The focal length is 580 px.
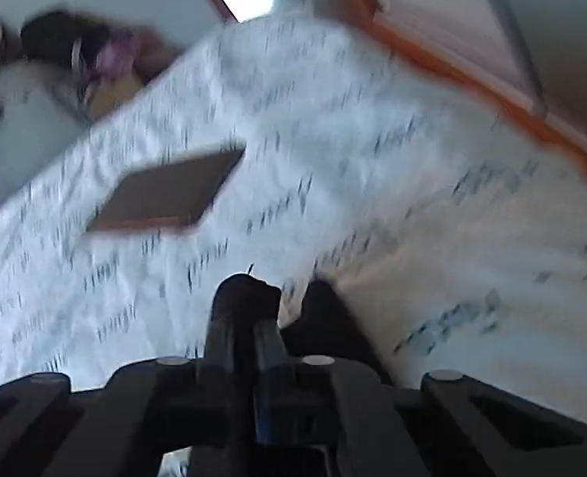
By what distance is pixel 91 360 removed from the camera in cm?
33.9

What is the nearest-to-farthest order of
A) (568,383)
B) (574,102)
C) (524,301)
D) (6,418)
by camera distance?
(6,418)
(568,383)
(524,301)
(574,102)

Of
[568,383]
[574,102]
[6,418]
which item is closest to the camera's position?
[6,418]

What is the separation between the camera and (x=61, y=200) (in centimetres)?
58.6

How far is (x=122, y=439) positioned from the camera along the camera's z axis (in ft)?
0.231

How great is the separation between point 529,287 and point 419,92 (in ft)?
0.562

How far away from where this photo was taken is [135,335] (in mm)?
332

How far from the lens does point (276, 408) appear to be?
3.71 inches

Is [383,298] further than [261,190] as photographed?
No

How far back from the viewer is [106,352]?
337mm

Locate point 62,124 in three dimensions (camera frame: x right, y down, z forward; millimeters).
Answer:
(-846, -417, 2001)

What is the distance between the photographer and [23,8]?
7.272ft

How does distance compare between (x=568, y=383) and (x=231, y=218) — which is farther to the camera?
(x=231, y=218)

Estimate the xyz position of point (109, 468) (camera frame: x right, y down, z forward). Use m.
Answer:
(-0.021, 0.028, 0.063)

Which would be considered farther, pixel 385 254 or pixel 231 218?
pixel 231 218

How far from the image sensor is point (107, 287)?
1.289 ft

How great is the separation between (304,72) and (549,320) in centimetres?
30.8

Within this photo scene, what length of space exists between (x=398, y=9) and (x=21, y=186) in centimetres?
143.2

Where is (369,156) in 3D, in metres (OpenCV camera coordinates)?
(0.041, -0.044, 0.315)

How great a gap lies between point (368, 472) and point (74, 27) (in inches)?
97.56

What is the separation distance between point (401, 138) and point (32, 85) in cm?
204.1

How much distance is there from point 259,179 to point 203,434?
11.17 inches

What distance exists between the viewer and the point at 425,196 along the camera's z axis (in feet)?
0.882
